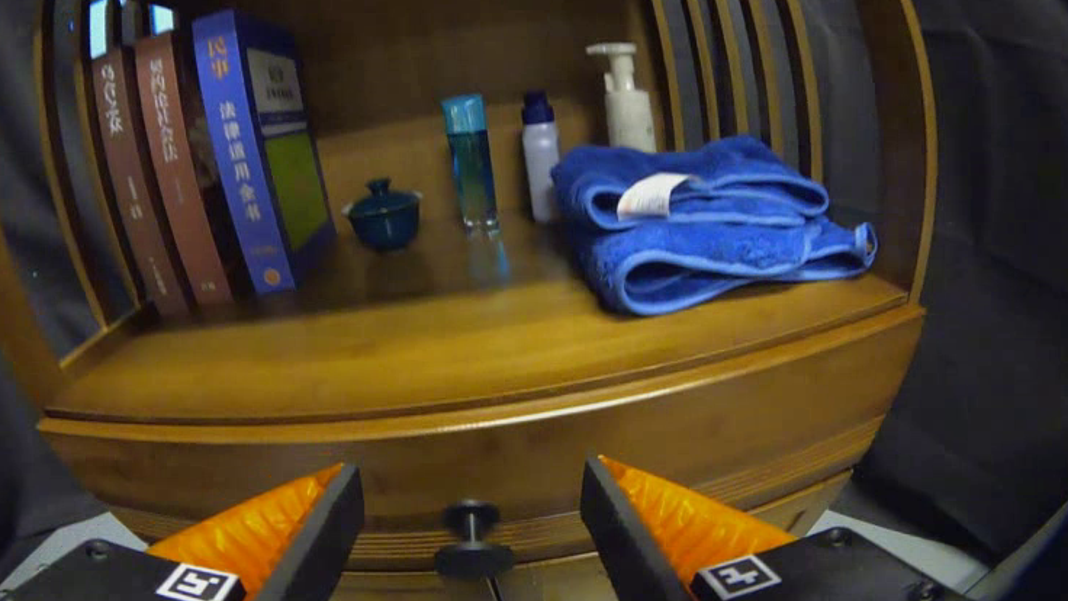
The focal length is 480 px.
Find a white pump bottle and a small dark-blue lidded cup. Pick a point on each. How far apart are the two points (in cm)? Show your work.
White pump bottle: pixel (624, 100), depth ≈ 41.9 cm
Small dark-blue lidded cup: pixel (383, 215), depth ≈ 41.2 cm
Difference in the image plane ≈ 26.5 cm
Depth difference = 41.9 - 41.2 = 0.7 cm
Total distance = √(difference in the image plane² + depth difference²) = √(26.5² + 0.7²) = 26.5 cm
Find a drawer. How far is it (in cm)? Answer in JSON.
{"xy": [544, 446], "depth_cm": 18.2}
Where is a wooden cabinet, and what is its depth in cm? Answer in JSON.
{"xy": [457, 417], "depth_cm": 18.3}
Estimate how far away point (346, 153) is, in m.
0.518
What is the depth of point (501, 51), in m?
0.476
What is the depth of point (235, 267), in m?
0.381
